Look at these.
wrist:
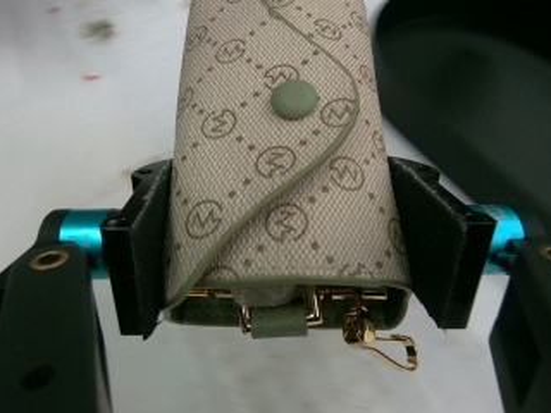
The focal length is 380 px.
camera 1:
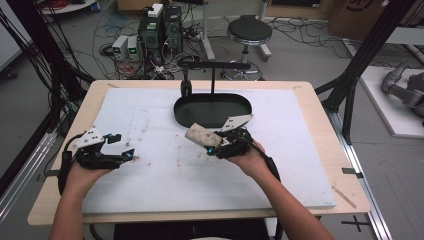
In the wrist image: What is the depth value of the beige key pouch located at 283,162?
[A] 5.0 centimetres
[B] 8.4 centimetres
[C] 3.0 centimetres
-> [B] 8.4 centimetres
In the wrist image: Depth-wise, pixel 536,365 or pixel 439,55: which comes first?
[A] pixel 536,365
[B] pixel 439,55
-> [A] pixel 536,365
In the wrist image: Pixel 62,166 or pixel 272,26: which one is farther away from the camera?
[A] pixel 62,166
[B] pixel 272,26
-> [A] pixel 62,166
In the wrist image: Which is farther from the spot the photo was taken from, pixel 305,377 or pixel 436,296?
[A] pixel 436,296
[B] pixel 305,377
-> [B] pixel 305,377
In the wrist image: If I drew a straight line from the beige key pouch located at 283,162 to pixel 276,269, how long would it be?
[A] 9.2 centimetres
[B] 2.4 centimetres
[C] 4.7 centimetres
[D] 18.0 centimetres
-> [B] 2.4 centimetres
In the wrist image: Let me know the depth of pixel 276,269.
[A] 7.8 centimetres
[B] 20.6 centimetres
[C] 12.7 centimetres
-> [A] 7.8 centimetres
